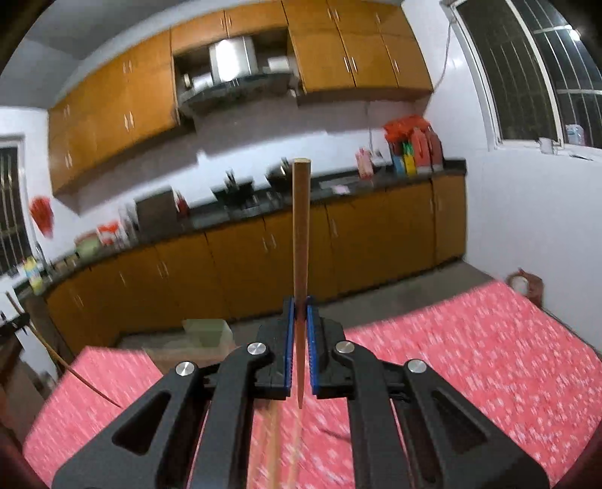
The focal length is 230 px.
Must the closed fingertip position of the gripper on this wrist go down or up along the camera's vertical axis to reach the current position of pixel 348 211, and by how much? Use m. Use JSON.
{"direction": "up", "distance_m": 0.237}

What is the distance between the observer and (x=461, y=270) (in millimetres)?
1560

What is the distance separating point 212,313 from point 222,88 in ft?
5.035

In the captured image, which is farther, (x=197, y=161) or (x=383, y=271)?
(x=197, y=161)

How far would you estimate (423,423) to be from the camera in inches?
1.65

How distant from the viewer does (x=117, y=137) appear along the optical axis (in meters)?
1.228

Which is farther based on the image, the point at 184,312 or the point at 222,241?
the point at 184,312

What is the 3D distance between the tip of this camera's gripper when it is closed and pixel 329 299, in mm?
1513

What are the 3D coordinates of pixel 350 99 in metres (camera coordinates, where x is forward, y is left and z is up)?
(1.642, -0.415, 1.211)

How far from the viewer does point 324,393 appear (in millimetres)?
66

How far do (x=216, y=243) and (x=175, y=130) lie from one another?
951 millimetres

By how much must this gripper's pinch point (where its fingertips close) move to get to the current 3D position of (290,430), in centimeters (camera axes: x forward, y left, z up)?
(12.3, 1.5, -22.8)

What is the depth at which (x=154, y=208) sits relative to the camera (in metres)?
1.713

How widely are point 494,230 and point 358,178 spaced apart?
1165mm

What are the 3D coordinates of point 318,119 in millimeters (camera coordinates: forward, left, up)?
(1732, -153, 1042)

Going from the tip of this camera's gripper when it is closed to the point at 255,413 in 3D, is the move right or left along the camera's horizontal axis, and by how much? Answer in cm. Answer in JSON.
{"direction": "left", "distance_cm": 7.1}

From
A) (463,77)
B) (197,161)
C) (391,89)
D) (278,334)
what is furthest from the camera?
(197,161)

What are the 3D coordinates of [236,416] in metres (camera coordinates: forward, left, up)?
(0.046, 0.017, -0.045)

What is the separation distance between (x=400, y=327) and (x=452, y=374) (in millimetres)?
158

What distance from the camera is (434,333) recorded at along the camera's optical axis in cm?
37.2

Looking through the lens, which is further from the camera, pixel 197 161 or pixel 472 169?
pixel 197 161

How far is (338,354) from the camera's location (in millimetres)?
74

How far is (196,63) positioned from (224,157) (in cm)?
92.5

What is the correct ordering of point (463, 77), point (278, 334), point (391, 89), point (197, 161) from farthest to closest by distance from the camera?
point (197, 161), point (391, 89), point (463, 77), point (278, 334)

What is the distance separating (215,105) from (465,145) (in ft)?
6.345

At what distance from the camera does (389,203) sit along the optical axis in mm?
1411

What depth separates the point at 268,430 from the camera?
253 millimetres
